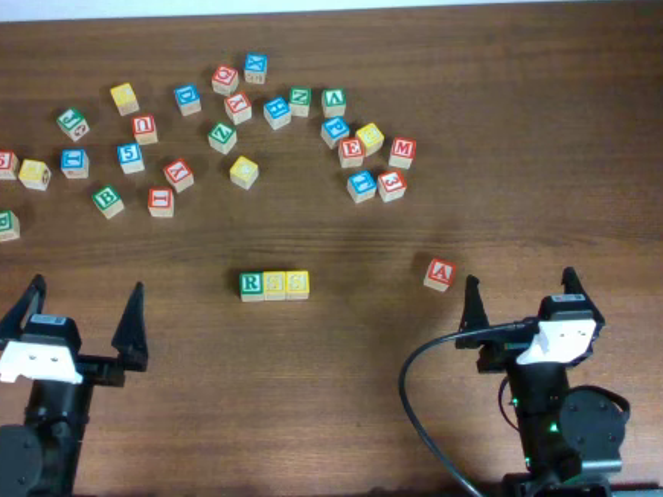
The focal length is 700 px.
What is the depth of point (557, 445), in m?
0.62
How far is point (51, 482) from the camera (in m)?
0.60
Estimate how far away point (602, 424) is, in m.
0.60
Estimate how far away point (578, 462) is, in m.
0.59
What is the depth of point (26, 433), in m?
0.57
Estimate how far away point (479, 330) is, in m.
0.71
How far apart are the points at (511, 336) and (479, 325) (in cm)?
3.3
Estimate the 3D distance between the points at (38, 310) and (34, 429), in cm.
18.1
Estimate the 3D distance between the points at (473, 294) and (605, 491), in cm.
22.0
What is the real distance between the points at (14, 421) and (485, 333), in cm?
45.2
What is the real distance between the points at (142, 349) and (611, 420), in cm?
44.0
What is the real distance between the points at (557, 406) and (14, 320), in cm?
51.2
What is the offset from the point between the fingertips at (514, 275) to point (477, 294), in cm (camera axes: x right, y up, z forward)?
-5.0, -1.9, -3.1
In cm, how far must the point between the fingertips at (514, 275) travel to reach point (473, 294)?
6.5
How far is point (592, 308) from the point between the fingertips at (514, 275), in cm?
8.7
